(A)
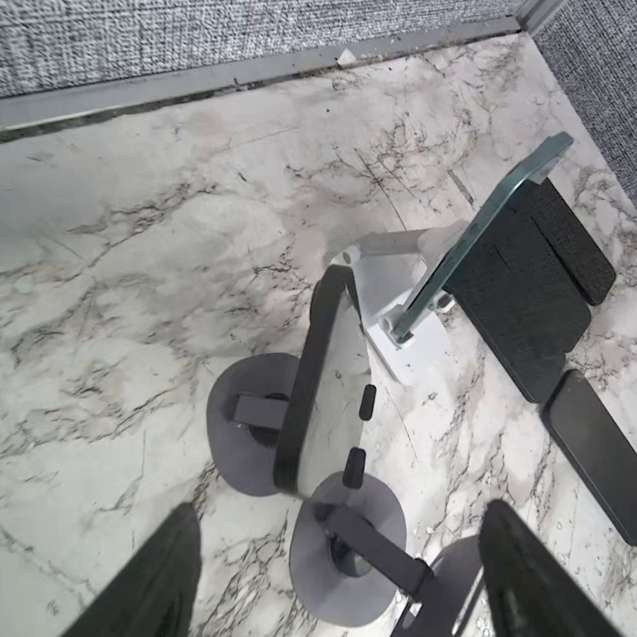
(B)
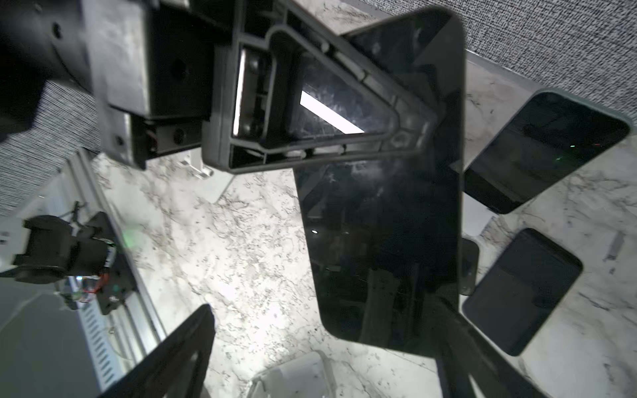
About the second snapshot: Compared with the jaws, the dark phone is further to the right in the image.
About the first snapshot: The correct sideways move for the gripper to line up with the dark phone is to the right.
